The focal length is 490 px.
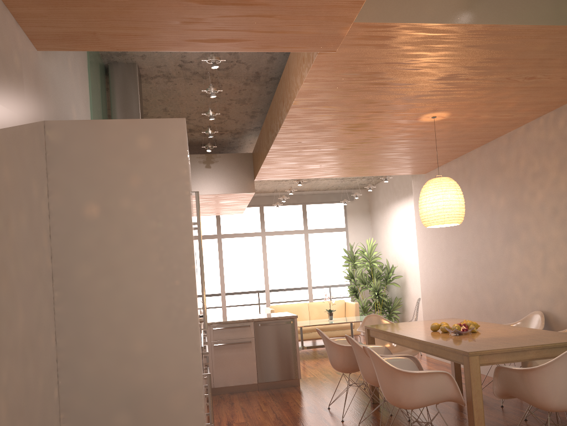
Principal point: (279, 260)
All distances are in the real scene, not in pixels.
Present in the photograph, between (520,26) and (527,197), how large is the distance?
2.55 m

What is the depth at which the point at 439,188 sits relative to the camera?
4.42 metres

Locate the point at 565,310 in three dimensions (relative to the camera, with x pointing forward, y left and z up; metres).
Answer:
(4.68, -2.73, -0.48)

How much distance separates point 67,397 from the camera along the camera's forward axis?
2483mm

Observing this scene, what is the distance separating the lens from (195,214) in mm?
8730

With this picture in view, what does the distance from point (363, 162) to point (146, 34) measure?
4284 mm

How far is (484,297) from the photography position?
6005 millimetres

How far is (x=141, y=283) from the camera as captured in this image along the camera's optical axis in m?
2.57

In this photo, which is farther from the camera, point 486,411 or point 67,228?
point 486,411

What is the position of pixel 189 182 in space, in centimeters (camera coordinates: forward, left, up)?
(263, 49, 42)

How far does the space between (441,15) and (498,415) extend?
11.2 ft

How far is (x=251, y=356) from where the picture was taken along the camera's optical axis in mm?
6119

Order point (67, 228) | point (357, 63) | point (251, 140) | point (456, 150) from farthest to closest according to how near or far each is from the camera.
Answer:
point (251, 140) > point (456, 150) > point (357, 63) > point (67, 228)

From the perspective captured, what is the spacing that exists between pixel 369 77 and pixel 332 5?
1387 millimetres

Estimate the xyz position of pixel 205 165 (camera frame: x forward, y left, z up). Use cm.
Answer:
(685, 105, 134)

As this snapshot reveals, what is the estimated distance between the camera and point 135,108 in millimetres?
4372

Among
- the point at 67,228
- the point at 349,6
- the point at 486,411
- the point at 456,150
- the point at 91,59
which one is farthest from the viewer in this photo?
the point at 456,150

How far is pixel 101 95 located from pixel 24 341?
2715 millimetres

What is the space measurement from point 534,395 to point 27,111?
3284 millimetres

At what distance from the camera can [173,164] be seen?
2.62 metres

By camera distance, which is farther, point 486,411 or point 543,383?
point 486,411

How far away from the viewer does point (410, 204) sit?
9.61 meters

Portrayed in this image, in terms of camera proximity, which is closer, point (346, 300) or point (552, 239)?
point (552, 239)
